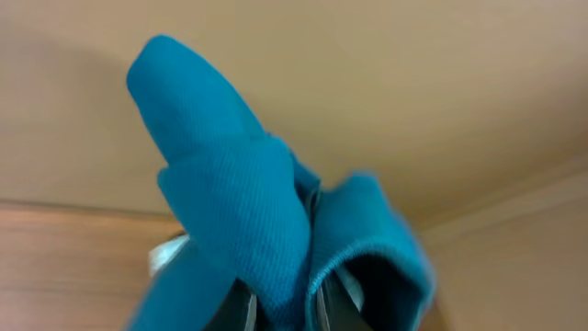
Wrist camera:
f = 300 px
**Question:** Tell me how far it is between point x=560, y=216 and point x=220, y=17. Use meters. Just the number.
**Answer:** 0.52

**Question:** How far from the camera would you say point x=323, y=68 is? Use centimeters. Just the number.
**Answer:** 22

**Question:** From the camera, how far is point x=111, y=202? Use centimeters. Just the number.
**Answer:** 37

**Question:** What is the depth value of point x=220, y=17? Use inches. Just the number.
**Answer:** 7

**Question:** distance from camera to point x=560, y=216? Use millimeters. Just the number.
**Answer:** 425

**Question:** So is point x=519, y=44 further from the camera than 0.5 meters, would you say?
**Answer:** Nope.

